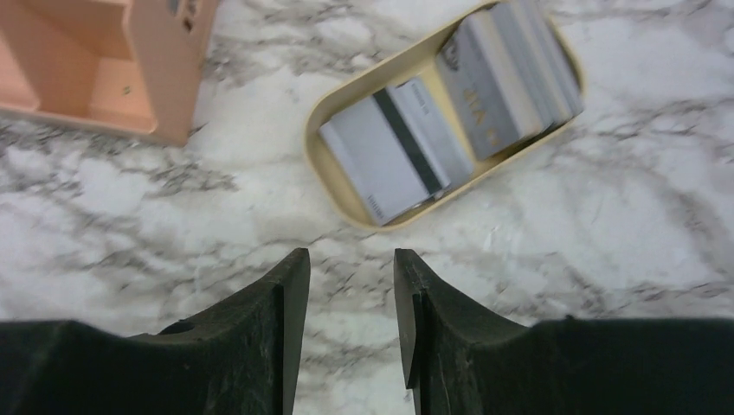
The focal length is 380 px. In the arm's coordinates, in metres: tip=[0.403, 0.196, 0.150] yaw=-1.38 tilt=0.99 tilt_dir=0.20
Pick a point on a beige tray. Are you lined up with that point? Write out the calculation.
Beige tray: pixel (411, 62)
Spot straight below the gripper: (362, 253)
Gap right in the picture ≈ 0.037 m
Gap up in the picture ≈ 0.138 m
Picture right, in the arm's axes = (cos(yaw), sin(yaw)) = (cos(-1.38), sin(-1.38)) = (0.190, -0.982)
Picture up, in the arm's axes = (-sin(yaw), cos(yaw)) = (0.982, 0.190)
Move = gap right · picture right + gap up · picture up = 0.037 · (0.190, -0.982) + 0.138 · (0.982, 0.190) = (0.143, -0.010) m
Goal = tip + move = (0.403, 0.196) + (0.143, -0.010) = (0.546, 0.186) m
Length of the move = √(0.143² + (-0.010)²) = 0.143 m
Lined up (within 0.02 m)? 0.143 ≥ 0.02, so no
